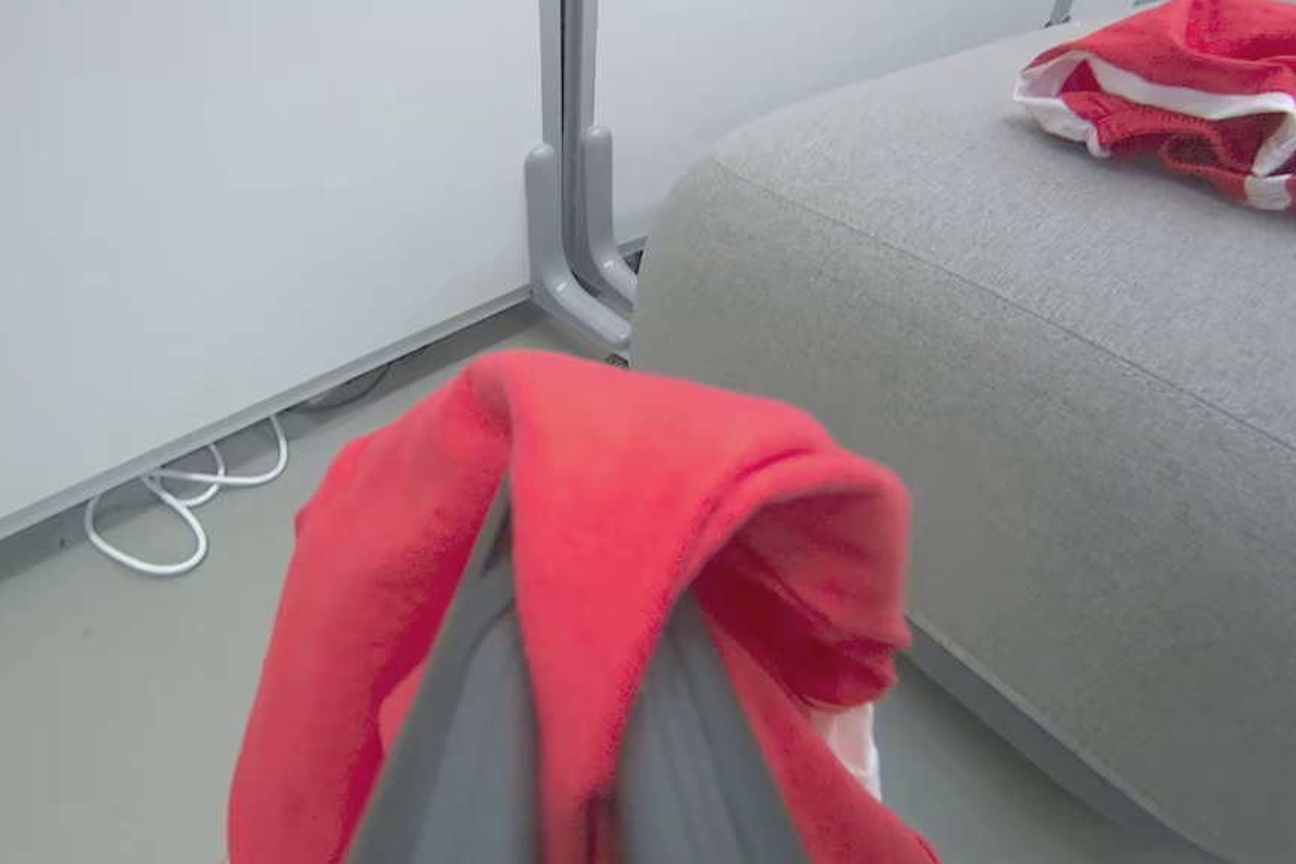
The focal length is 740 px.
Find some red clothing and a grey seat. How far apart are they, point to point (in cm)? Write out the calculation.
Red clothing: pixel (1292, 101), depth ≈ 35.7 cm
Grey seat: pixel (1198, 401), depth ≈ 33.1 cm
Gap across the image ≈ 17.1 cm
Depth gap = 35.7 - 33.1 = 2.6 cm
Total distance = √(gap across the image² + depth gap²) = √(17.1² + 2.6²) = 17.3 cm
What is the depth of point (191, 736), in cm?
55.1
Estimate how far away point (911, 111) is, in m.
0.527
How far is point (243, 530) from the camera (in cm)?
69.8
